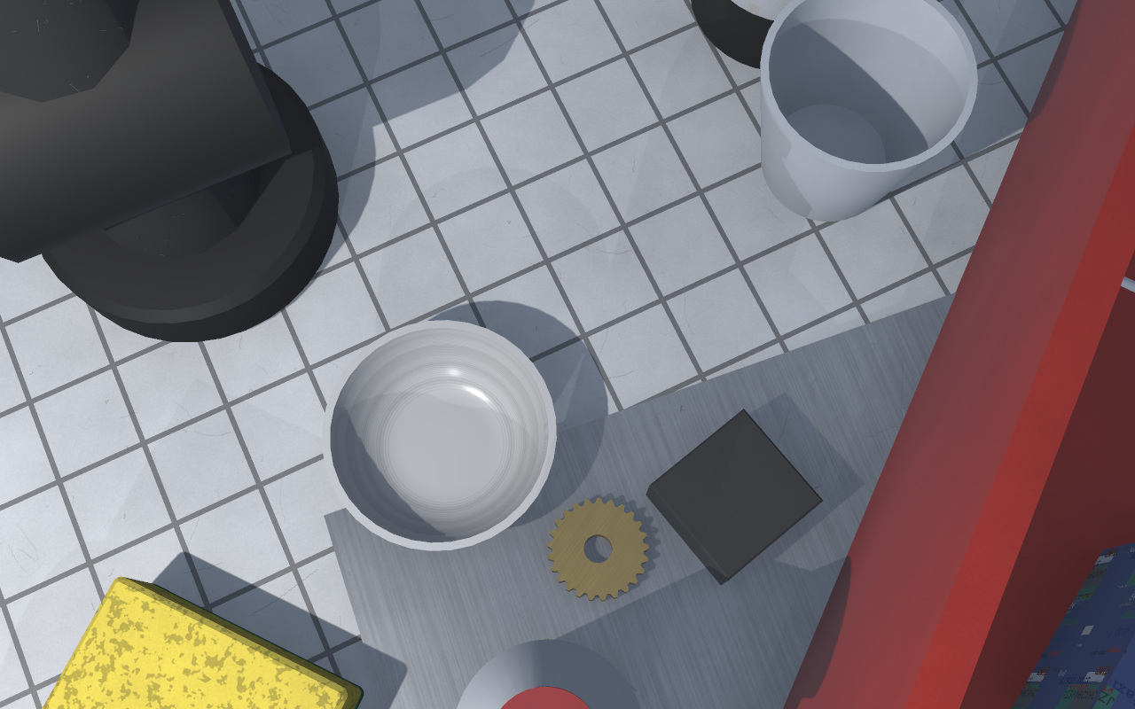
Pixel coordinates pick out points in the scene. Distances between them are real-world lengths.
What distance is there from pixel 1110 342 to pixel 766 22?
18.8 centimetres

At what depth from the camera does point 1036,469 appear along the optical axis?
0.31 meters

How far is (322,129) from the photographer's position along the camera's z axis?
518 mm

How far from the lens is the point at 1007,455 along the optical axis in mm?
309

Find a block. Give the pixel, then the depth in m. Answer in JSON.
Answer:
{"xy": [732, 496], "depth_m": 0.449}

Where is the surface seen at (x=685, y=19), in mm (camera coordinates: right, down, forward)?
(51, -145, 530)

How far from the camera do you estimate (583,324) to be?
19.49 inches

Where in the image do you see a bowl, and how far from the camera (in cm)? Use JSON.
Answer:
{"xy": [439, 435], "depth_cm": 47.7}

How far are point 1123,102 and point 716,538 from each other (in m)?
0.20

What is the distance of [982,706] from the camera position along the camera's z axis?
45.3cm

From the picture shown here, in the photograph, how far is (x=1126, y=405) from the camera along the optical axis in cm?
48.2

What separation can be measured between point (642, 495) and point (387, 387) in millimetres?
107

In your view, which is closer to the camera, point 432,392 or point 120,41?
point 120,41

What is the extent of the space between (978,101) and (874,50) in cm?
6.9

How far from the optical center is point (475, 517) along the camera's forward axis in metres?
0.46

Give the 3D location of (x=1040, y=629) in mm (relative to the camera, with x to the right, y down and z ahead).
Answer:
(178, 103, 460)

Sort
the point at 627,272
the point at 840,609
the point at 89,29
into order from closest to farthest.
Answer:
1. the point at 89,29
2. the point at 840,609
3. the point at 627,272

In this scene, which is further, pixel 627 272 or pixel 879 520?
pixel 627 272

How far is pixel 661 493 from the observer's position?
449 mm
